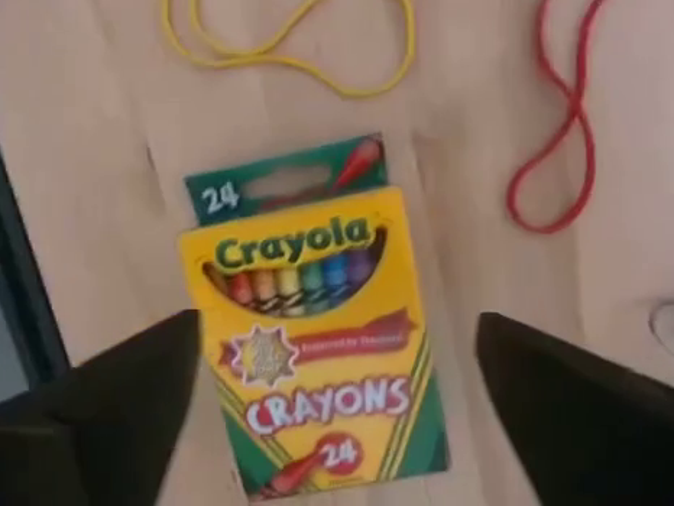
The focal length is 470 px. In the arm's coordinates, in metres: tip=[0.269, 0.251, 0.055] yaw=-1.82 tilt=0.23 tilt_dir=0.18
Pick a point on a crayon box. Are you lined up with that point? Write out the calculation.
Crayon box: pixel (301, 269)
Spot straight below the gripper: (350, 292)
Offset right in the picture ≈ -0.015 m
Offset up in the picture ≈ 0.006 m
Picture right, in the arm's axes = (cos(yaw), sin(yaw)) = (cos(-1.82), sin(-1.82)) = (-0.247, -0.969)
Picture up, in the arm's axes = (-sin(yaw), cos(yaw)) = (0.969, -0.247)
Move = offset right × picture right + offset up × picture up = -0.015 × (-0.247, -0.969) + 0.006 × (0.969, -0.247) = (0.010, 0.013) m
Goal = tip + move = (0.269, 0.251) + (0.010, 0.013) = (0.279, 0.264) m
Length of the move = √(0.010² + 0.013²) = 0.016 m
Lined up (within 0.02 m)? 0.016 < 0.02, so yes
